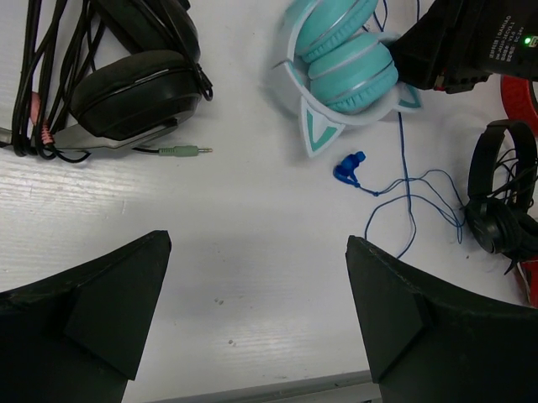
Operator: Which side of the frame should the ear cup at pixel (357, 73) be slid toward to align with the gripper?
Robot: left
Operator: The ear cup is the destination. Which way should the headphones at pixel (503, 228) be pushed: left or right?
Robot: left
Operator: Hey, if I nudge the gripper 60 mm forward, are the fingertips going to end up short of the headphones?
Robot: yes
